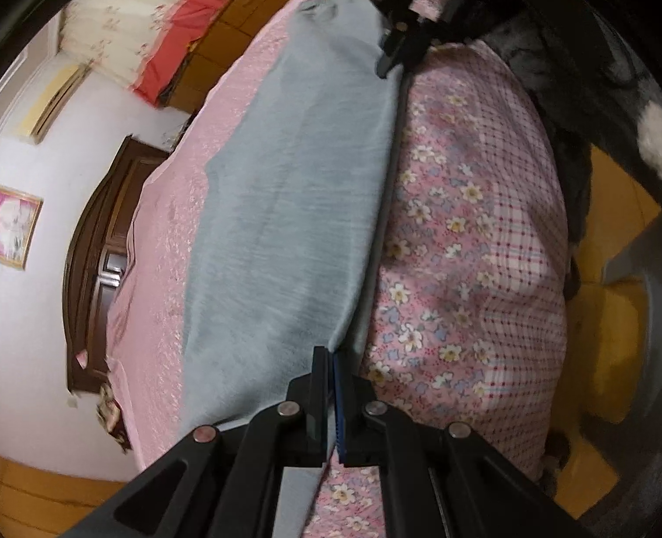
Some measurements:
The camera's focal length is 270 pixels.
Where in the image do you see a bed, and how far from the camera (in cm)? 481,250, 12 cm
